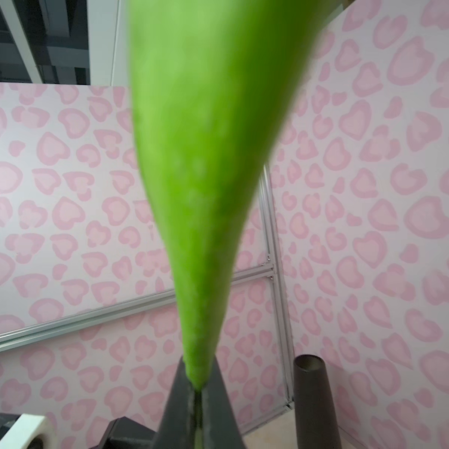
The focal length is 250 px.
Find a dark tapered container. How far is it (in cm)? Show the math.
Pixel: (316, 421)
Edges: (294, 404), (332, 400)
Size in pixels = √((332 - 294)² + (404 - 400)²) = 38 px
Physical size ≈ 8.3 cm
Depth = focal length × physical size / size in pixels = 250 × 8.3 / 38 = 54.6 cm
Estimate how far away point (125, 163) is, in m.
0.678
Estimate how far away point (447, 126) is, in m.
0.413
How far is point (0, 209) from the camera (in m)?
0.571
